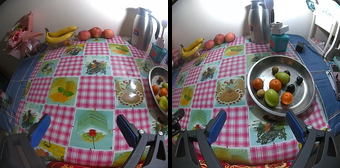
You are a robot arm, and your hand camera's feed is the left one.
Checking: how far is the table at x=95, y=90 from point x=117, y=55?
~21.3cm
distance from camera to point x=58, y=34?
~42.1cm
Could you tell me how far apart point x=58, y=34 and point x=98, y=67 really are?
~35.1cm
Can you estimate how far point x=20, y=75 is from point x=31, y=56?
~19.5cm
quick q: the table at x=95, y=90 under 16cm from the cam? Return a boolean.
False
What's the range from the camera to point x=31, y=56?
~50.9cm
